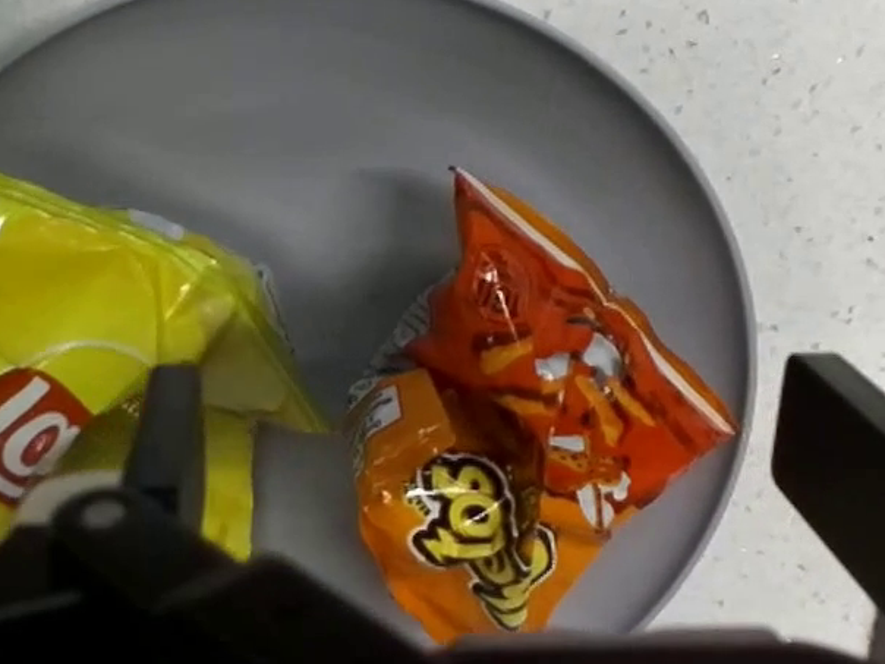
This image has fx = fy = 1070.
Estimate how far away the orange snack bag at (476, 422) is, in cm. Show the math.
True size ≈ 9.1 cm
Edges: (361, 539), (610, 286)
Size in the image = sqrt((610 - 361)^2 + (539 - 286)^2) = 355 px
Depth = focal length * true size / size in the image = 1070 * 9.1 / 355 = 27.4 cm
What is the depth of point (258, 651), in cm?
8.5
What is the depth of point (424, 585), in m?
0.285
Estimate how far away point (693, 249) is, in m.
0.302
